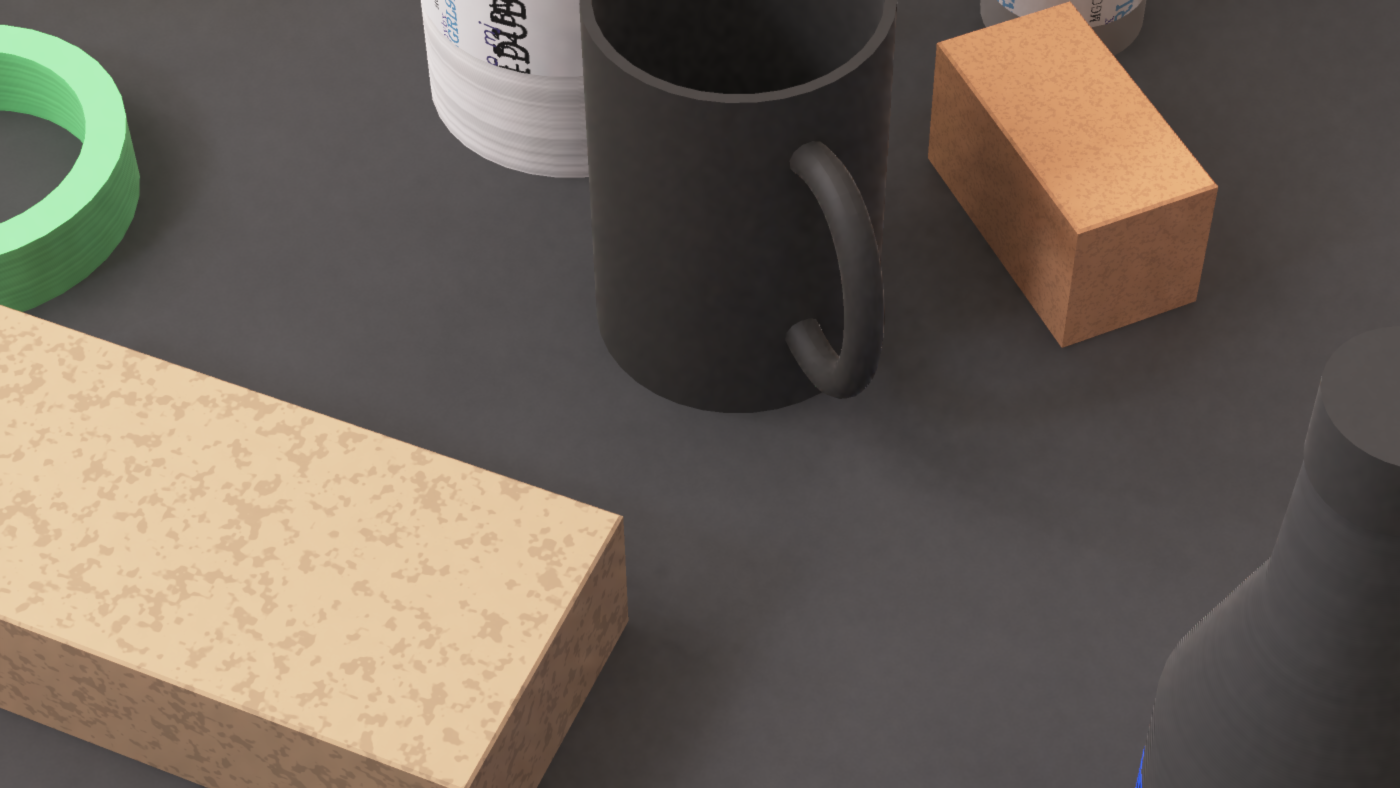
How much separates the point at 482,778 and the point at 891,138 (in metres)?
0.270

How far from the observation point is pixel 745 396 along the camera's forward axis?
72.2 centimetres

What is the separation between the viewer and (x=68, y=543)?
645mm

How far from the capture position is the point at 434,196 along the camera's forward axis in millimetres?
782

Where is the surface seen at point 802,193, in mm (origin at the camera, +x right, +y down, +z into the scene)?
(25, -50, 668)

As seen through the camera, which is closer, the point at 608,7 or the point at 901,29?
the point at 608,7

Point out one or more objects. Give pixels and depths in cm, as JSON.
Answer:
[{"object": "box", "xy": [1069, 173], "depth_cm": 72.0}]

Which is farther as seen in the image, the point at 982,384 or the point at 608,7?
the point at 982,384

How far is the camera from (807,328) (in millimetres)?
704

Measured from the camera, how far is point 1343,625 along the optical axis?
0.451 m

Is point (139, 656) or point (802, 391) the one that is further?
point (802, 391)

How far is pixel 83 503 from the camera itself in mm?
653

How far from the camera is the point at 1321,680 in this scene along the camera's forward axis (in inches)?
18.14

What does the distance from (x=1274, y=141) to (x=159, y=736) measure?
369 mm

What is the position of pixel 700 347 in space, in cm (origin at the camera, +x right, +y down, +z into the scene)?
(0.0, -1.2, 70.9)

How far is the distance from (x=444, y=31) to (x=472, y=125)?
0.105 feet

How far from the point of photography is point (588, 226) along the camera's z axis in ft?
2.538

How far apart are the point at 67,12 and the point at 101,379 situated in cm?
19.9
